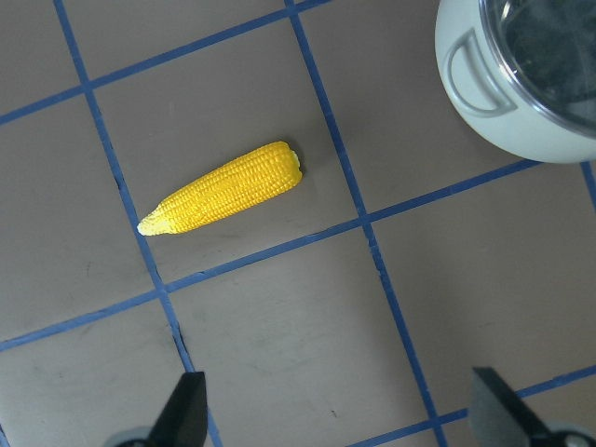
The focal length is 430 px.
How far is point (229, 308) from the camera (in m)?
0.48
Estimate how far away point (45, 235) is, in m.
0.48
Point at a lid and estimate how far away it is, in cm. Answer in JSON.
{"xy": [541, 39], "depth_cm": 40.7}
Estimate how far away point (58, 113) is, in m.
0.48
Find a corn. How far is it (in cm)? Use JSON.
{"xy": [262, 174], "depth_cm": 42.6}
